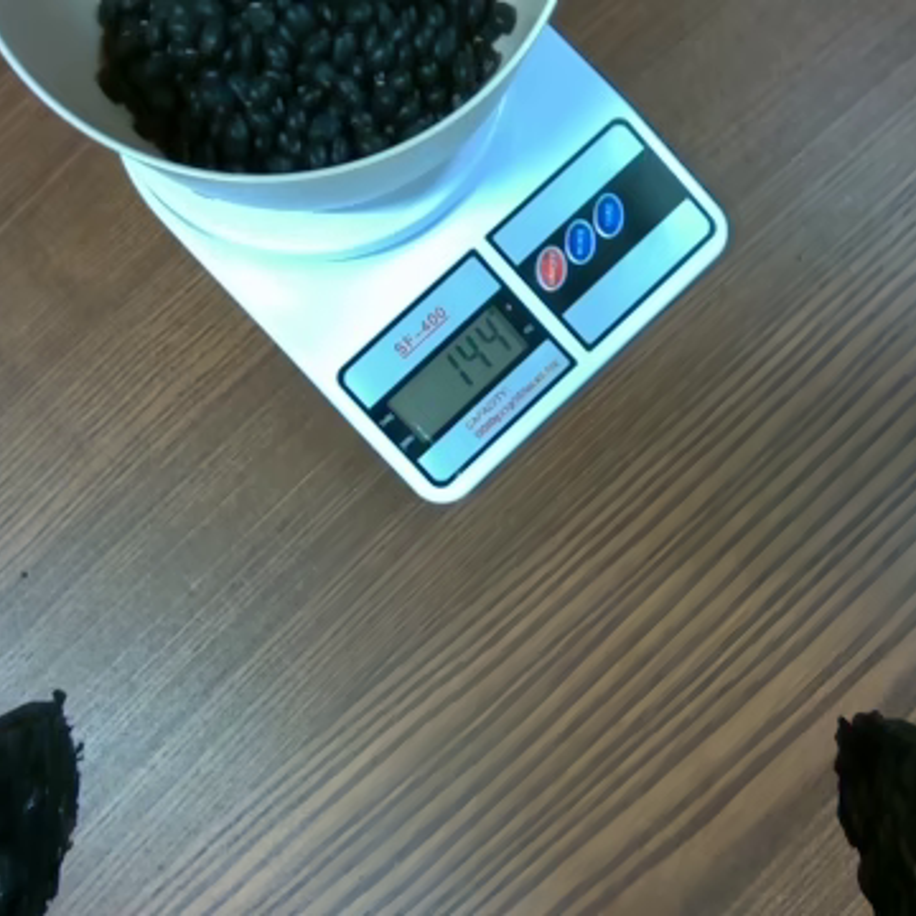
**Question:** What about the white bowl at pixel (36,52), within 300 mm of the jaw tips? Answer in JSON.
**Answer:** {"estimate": true}

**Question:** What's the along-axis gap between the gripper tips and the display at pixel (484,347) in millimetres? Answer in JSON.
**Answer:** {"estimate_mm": 212}

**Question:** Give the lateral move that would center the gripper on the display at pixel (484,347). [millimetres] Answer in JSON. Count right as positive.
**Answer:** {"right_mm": 2}

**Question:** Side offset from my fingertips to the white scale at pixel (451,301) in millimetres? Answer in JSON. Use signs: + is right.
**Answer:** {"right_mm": -10}

